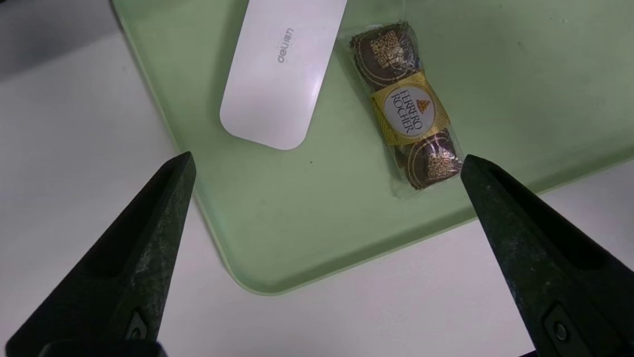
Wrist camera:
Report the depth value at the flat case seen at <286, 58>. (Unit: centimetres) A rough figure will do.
23 centimeters

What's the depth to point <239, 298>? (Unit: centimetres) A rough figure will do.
29 centimeters

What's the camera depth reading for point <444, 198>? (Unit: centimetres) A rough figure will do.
29 centimeters

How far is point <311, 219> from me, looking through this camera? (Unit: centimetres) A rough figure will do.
28 centimeters

